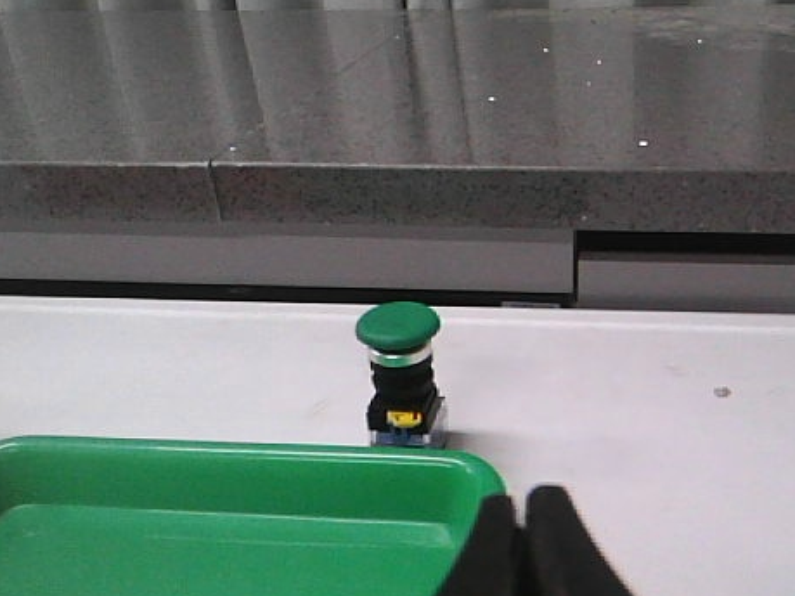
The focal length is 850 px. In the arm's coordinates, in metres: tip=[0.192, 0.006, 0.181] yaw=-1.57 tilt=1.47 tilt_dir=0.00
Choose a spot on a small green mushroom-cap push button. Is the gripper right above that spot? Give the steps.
Small green mushroom-cap push button: at (395, 326)
Where the gripper would land: below the image
Error right in the image: about -0.061 m
Error up in the image: about 0.251 m
Image right, in the arm's axes = (cos(yaw), sin(yaw)) = (cos(-1.57), sin(-1.57)) = (0.001, -1.000)
Image up, in the arm's axes = (-sin(yaw), cos(yaw)) = (1.000, 0.001)
Move = error right * image right + error up * image up = -0.061 * (0.001, -1.000) + 0.251 * (1.000, 0.001) = (0.251, 0.061) m
Target = tip + move = (0.192, 0.006) + (0.251, 0.061) = (0.443, 0.067) m
Length of the move = sqrt(0.251^2 + 0.061^2) = 0.258 m
Lined up (within 0.02 m)? 0.258 >= 0.02, so no
